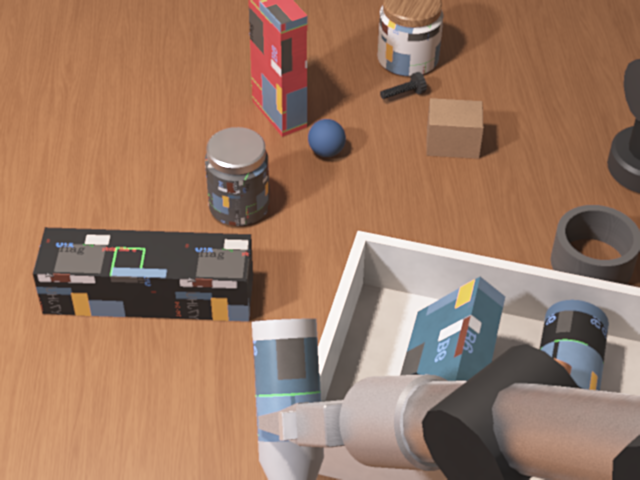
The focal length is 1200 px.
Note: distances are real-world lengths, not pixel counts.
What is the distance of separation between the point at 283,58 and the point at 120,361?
41.1 cm

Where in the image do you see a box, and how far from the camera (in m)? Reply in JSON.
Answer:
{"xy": [454, 128], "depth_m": 1.459}

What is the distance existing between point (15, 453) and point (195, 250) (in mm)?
279

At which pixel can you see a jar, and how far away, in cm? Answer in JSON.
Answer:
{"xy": [410, 35], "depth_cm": 154.4}

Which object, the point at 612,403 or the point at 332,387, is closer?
the point at 612,403

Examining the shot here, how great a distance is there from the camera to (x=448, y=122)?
1.460 meters

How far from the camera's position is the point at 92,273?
126.7cm

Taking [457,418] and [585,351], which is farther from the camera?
[585,351]

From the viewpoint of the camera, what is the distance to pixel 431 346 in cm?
121.7

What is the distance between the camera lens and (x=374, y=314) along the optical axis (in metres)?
1.318

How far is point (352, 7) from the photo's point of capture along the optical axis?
1.703 metres

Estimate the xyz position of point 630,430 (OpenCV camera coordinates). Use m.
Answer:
(0.157, 0.096, 0.609)

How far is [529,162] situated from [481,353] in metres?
0.389

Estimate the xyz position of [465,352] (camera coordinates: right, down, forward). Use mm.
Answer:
(141, 109, 1163)

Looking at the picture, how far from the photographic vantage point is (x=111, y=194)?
144.4cm

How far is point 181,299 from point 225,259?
64mm

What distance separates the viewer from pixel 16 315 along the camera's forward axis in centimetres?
131.6

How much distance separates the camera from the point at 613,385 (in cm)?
125.7
